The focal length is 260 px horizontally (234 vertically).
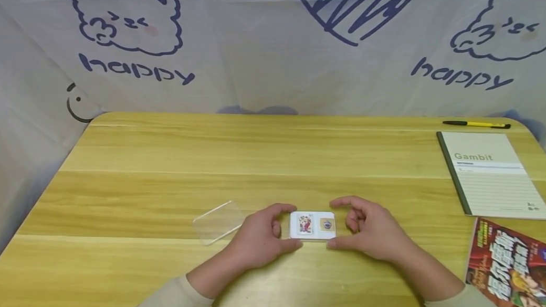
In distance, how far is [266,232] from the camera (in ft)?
1.308

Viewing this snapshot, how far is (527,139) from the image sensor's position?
54.7cm

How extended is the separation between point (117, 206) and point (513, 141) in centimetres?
81.3

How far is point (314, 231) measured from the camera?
449 mm

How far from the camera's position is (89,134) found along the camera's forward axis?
61.4 cm

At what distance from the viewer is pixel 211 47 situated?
1.544 feet

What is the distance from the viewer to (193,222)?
18.63 inches

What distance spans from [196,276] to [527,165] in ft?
2.129

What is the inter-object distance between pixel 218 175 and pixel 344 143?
28.0cm

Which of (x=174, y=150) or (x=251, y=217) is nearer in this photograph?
(x=251, y=217)

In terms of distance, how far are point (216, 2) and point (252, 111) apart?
0.276 m

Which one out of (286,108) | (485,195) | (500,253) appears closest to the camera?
(500,253)

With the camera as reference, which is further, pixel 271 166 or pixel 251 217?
pixel 271 166

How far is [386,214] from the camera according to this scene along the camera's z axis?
1.312ft

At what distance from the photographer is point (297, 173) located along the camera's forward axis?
530 millimetres

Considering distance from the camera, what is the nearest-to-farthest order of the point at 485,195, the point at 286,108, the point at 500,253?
the point at 500,253
the point at 485,195
the point at 286,108

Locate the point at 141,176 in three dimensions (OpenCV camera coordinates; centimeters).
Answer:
(-25.7, 5.1, 53.4)

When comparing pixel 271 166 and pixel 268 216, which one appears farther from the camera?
pixel 271 166

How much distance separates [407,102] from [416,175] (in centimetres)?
18.7

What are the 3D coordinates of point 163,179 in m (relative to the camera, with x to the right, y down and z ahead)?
(-0.214, 0.057, 0.529)

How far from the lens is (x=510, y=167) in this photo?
0.502 metres

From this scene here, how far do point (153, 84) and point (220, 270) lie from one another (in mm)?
431

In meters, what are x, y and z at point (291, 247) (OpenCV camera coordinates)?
(0.030, 0.166, 0.423)
